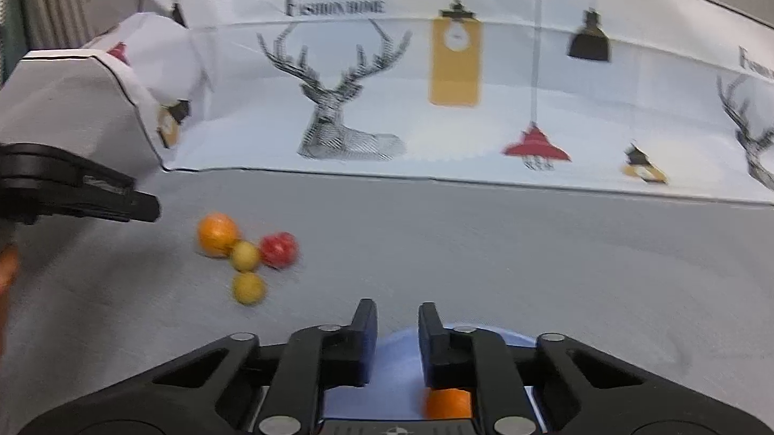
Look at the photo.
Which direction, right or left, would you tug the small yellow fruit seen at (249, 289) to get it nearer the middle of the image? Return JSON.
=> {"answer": "right"}
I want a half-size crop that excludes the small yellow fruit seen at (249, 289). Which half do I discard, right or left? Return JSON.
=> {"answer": "left"}
